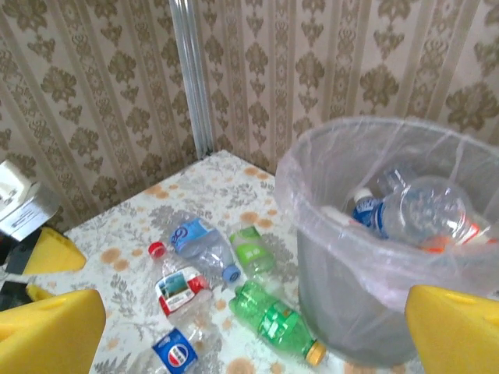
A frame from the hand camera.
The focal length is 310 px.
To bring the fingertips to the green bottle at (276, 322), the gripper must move 36 mm right, 293 mm down and 245 mm forward.
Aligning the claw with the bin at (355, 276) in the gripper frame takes 104 mm right and 136 mm down.
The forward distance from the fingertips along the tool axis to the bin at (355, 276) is 165 mm.
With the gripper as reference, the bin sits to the right.
